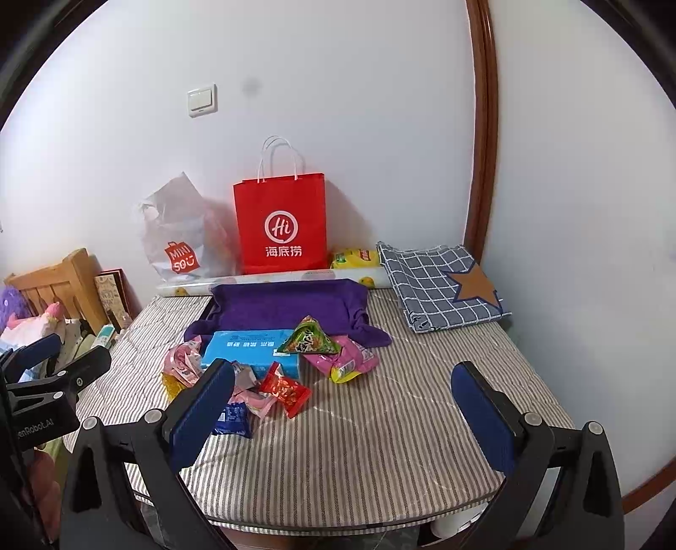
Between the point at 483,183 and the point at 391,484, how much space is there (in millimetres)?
763

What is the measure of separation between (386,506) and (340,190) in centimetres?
69.7

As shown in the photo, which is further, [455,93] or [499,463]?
[455,93]

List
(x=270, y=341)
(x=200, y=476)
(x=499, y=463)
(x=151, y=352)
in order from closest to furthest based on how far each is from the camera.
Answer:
(x=499, y=463)
(x=200, y=476)
(x=270, y=341)
(x=151, y=352)

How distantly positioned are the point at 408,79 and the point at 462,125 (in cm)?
20.7

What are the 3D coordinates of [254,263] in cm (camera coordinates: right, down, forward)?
(-23.6, -6.4, 66.0)

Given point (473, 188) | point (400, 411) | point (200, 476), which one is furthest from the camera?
point (473, 188)

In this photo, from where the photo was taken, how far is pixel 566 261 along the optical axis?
0.389 meters

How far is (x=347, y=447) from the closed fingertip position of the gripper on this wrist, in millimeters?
234

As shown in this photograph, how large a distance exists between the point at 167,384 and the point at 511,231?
80.9 centimetres

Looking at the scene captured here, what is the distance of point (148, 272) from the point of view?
2.441 ft

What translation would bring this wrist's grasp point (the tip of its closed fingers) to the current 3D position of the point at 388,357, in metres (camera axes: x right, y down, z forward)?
(0.077, 0.086, 0.313)

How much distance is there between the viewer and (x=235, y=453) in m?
0.270

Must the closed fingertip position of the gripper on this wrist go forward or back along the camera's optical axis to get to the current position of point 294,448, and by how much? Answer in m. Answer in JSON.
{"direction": "forward", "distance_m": 0.158}

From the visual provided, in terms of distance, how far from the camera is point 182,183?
1.682 ft

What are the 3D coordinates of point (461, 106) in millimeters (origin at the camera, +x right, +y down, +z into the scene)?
(336, -519, 557)

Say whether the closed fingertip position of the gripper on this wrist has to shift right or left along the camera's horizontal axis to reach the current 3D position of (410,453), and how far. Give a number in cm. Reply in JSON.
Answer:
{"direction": "right", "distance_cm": 8.5}

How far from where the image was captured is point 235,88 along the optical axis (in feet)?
1.625

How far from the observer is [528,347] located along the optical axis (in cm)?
51.7

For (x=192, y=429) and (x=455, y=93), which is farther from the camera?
(x=455, y=93)

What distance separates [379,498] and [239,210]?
2.087ft

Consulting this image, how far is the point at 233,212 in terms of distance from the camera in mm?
680

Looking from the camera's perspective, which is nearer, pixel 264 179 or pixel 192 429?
pixel 192 429

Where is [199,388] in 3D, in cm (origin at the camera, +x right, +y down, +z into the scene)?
(-5.1, 3.6, 7.8)

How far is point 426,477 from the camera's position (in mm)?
246

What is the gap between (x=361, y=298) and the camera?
575 millimetres

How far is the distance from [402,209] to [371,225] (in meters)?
0.105
